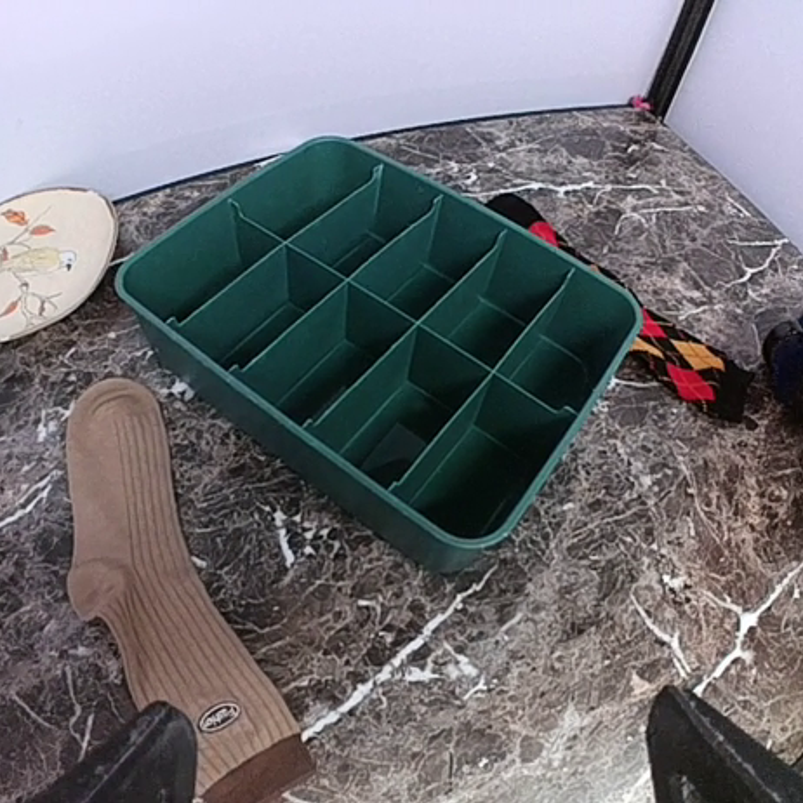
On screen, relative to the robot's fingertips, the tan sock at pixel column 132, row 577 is higher.
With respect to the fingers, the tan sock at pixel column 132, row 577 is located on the left.
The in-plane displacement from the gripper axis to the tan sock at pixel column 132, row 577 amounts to 0.177 metres to the left and 0.142 metres down.
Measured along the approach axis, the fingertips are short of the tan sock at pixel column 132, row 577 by 0.206 metres.
